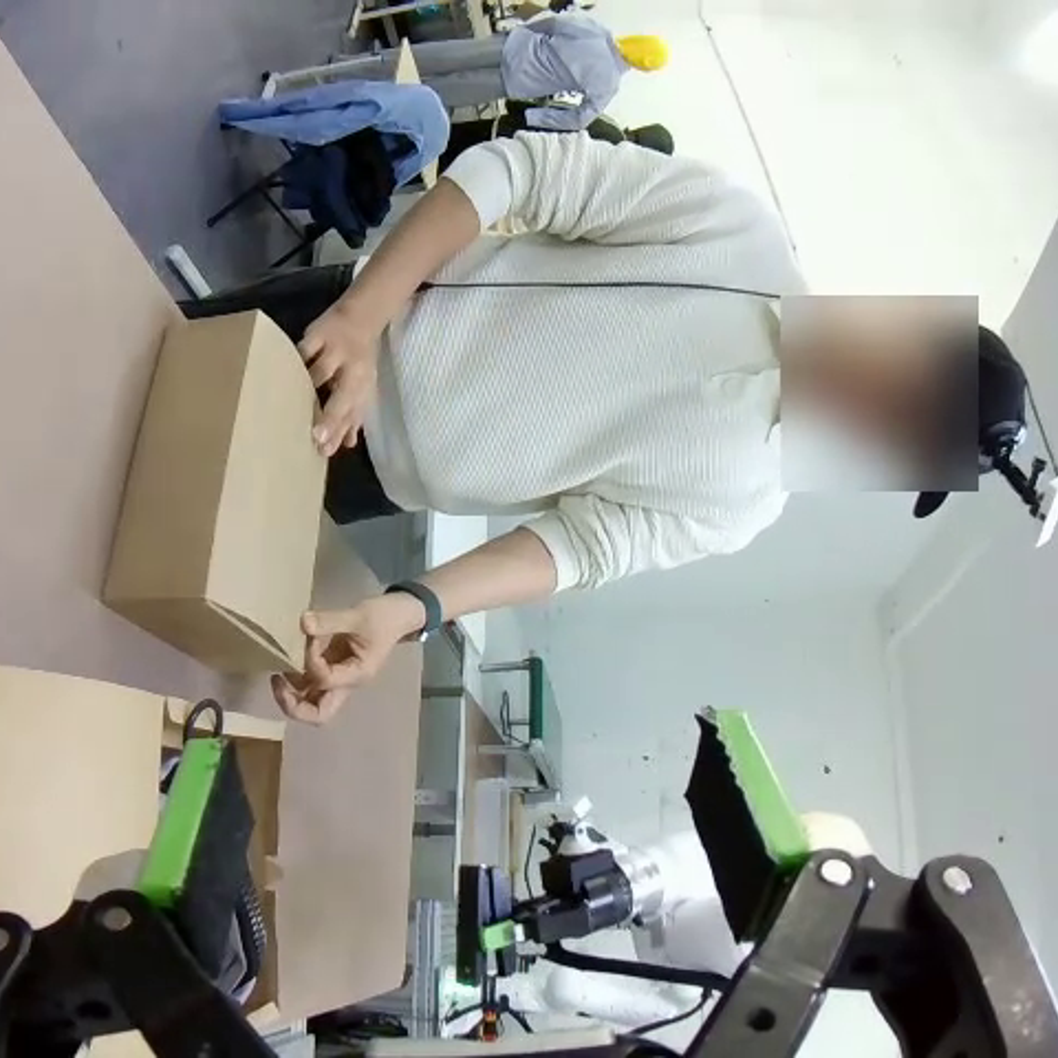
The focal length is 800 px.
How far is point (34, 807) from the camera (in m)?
0.338
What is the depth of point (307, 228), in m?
2.715
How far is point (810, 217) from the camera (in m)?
2.741
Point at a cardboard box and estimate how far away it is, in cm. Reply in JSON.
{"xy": [221, 508], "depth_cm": 53.1}
